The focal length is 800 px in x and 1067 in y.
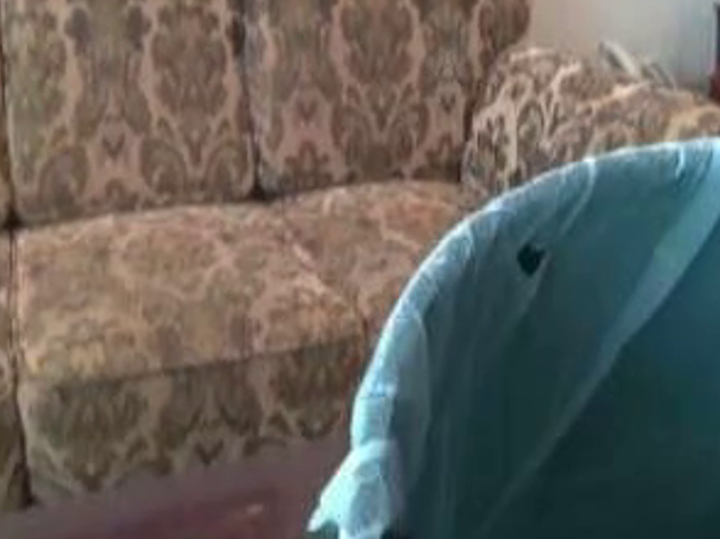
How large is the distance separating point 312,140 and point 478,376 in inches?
64.46

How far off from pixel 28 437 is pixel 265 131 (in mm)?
855

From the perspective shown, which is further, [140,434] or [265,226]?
[265,226]

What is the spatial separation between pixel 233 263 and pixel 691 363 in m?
1.248

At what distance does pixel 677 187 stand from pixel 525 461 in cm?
8.8

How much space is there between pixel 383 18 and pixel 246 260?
66.0cm

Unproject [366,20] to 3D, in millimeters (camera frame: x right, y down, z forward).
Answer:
(7, -444, 1904)

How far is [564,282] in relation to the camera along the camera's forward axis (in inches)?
10.98

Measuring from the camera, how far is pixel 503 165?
75.70 inches

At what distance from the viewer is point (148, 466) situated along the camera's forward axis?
123.8cm

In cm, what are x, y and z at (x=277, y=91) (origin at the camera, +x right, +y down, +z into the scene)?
(-19.8, -31.1, 185.2)

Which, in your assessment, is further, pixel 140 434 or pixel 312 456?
pixel 140 434

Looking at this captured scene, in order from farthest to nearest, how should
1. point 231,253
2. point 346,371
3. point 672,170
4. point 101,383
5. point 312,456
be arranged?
point 231,253 → point 346,371 → point 101,383 → point 312,456 → point 672,170

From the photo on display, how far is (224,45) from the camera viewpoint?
1810mm

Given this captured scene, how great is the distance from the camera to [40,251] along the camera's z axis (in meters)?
1.534

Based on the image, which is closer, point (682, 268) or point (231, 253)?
point (682, 268)

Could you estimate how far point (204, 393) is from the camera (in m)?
1.247

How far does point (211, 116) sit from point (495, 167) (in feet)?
2.240

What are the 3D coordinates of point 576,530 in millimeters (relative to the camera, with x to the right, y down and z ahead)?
(80, 73, 303)

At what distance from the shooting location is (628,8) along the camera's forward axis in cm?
263.8

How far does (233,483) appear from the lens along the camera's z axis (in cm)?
89.7

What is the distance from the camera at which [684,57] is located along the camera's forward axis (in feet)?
9.137

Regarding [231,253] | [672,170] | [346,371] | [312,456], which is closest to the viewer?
[672,170]
